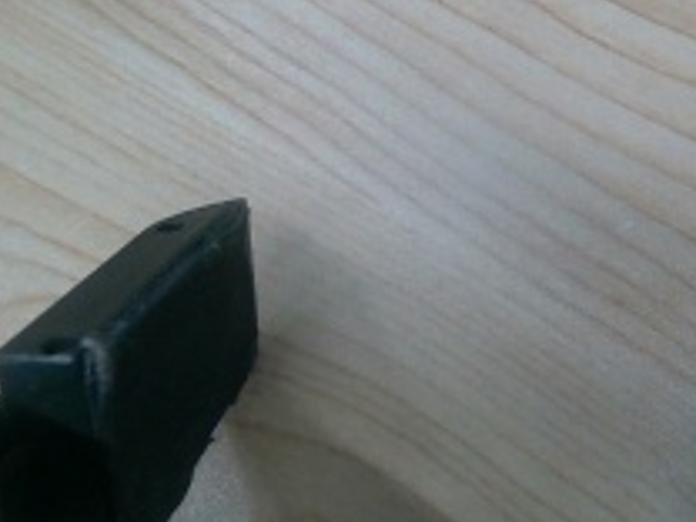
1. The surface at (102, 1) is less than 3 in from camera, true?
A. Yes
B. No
B
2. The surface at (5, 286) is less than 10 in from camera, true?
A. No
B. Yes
B
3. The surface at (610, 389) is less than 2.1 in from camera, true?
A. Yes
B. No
B
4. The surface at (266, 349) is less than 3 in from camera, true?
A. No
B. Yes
A
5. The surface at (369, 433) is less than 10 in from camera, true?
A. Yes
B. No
A
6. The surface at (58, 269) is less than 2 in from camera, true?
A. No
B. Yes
A
